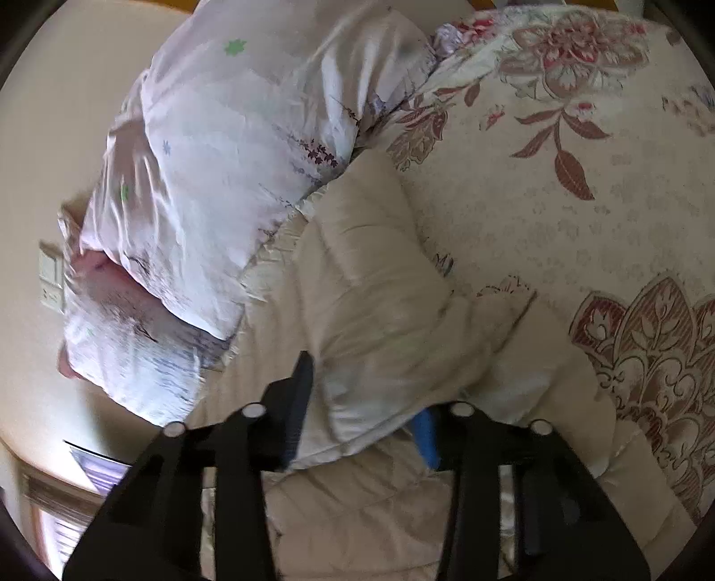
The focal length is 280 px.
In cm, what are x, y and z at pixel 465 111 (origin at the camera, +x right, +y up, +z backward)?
(9.3, 15.3, -18.3)

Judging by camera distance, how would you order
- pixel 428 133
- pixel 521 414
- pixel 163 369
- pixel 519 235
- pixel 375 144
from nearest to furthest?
pixel 521 414 < pixel 519 235 < pixel 428 133 < pixel 375 144 < pixel 163 369

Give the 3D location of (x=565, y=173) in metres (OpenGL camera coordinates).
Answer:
(0.115, 0.065, -0.107)

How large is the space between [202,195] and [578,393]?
1.094 feet

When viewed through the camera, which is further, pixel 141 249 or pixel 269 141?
pixel 141 249

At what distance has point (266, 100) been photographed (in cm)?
20.1

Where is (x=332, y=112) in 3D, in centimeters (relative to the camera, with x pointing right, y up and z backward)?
(-2.3, 17.8, -23.0)

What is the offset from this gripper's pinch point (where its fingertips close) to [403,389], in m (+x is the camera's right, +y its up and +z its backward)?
(0.016, 0.001, 0.036)

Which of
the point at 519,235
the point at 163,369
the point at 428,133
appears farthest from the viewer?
the point at 163,369

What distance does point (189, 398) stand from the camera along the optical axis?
0.45 metres

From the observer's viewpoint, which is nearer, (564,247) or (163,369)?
(564,247)

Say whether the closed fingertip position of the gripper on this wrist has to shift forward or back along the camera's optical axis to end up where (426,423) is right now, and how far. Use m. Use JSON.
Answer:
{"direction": "back", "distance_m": 0.051}

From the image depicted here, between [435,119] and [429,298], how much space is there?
0.19 m

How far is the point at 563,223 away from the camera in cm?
10.4

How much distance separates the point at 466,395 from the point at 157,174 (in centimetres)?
37.0

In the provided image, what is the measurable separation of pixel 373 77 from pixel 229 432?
31.0cm

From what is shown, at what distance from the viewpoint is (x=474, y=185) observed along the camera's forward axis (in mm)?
158

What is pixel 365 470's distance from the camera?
0.12 m

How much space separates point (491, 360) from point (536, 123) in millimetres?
156

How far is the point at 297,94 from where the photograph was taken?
0.679ft

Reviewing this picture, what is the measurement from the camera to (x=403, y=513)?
0.10 m

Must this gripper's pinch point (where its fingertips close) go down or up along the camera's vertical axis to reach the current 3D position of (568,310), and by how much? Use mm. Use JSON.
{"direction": "up", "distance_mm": 28}

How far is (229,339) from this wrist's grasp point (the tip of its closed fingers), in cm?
32.7

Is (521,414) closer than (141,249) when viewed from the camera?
Yes

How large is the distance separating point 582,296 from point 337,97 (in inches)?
10.30

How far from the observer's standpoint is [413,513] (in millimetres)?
92

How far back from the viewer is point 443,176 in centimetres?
18.4
